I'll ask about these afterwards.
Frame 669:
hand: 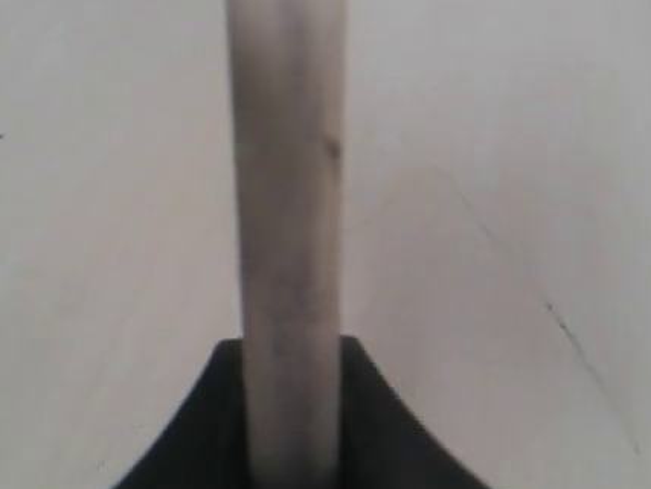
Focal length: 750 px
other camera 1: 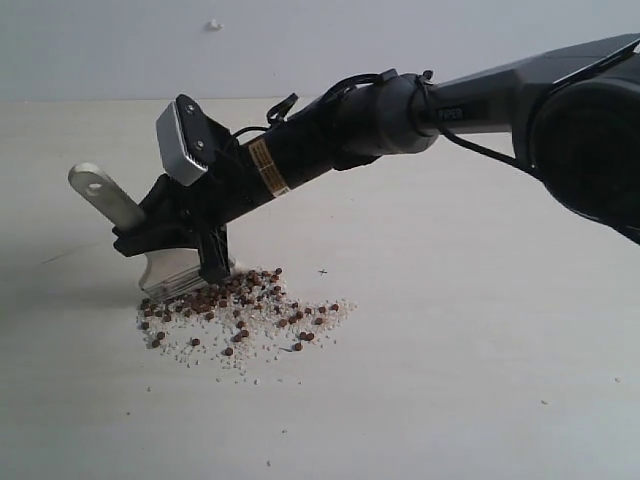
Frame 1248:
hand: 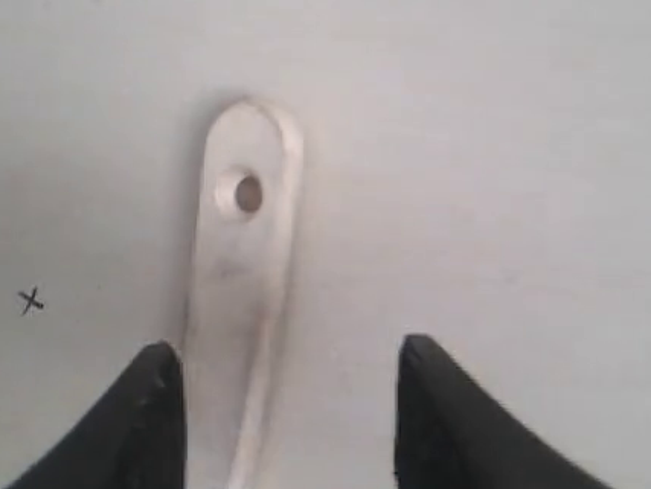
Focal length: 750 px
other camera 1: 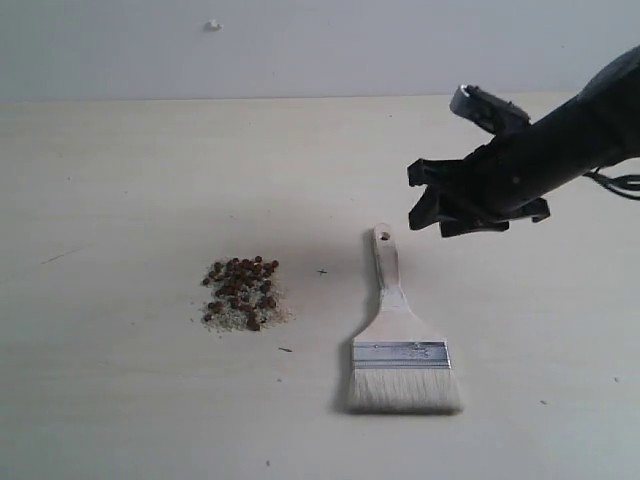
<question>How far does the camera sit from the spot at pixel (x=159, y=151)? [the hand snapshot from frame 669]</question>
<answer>13.3 inches</answer>
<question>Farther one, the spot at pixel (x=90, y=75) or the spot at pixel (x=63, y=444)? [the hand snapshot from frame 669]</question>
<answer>the spot at pixel (x=90, y=75)</answer>
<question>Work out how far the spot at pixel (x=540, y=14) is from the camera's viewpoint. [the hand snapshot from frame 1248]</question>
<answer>6.3 inches</answer>
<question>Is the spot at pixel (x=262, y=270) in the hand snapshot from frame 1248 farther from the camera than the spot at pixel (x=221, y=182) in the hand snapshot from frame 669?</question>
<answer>no</answer>
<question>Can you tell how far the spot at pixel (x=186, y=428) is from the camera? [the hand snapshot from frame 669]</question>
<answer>3.6 inches</answer>
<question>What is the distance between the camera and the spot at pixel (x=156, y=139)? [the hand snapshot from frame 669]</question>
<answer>13.6 inches</answer>
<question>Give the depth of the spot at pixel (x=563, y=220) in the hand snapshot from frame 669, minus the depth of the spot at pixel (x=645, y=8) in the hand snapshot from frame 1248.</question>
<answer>7.3 inches</answer>
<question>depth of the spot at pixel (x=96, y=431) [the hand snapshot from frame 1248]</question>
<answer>3.5 inches</answer>
